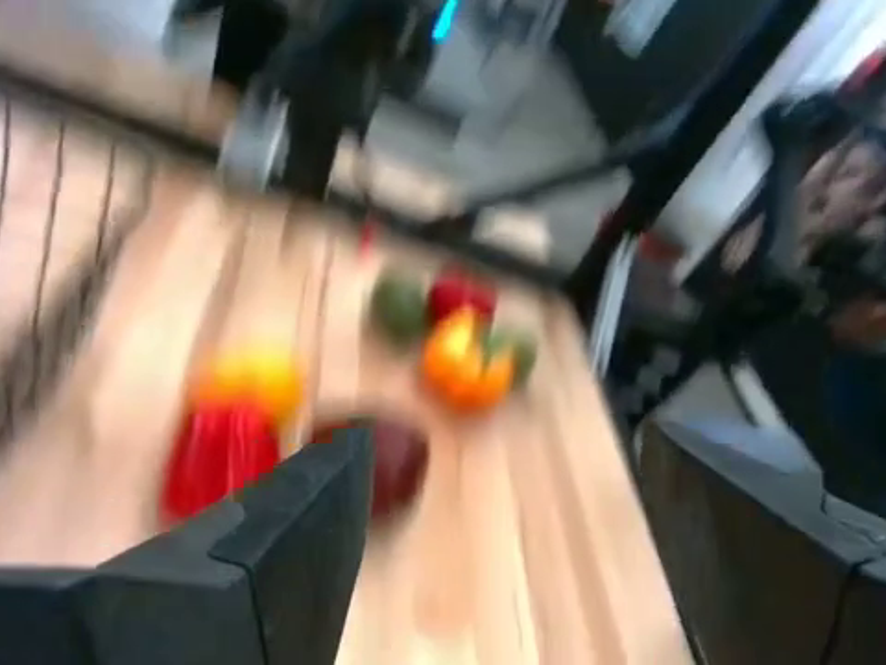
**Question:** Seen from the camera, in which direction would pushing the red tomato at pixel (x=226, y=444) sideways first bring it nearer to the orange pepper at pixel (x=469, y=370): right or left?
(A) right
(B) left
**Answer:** (A)

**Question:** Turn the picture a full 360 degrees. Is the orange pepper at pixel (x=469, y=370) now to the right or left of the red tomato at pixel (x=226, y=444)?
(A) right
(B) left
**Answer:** (A)

